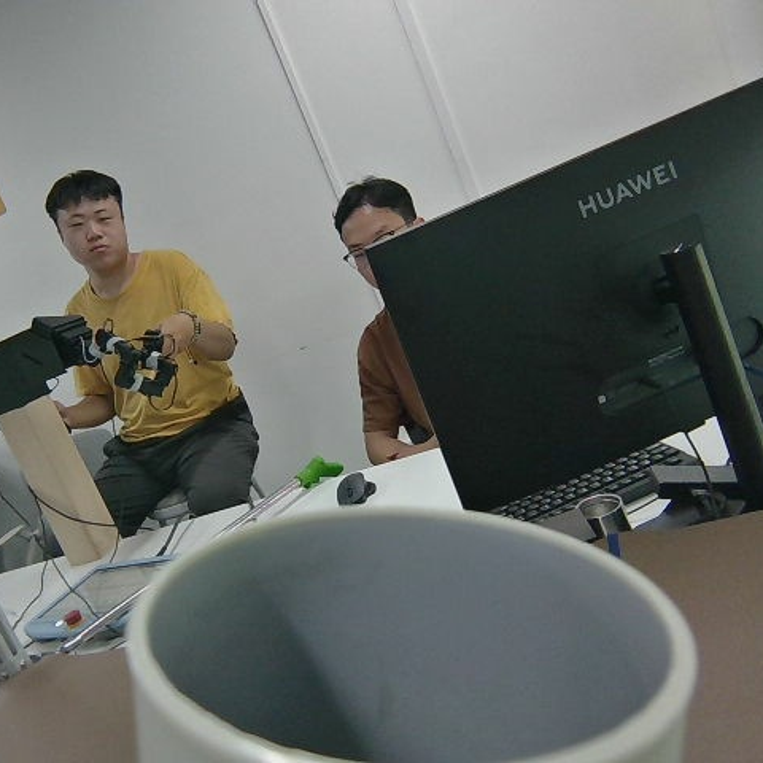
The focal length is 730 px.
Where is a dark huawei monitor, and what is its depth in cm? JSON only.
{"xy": [609, 318], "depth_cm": 76.6}
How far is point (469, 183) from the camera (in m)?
2.50
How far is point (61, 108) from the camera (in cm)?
278.8
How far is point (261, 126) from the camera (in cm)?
262.1
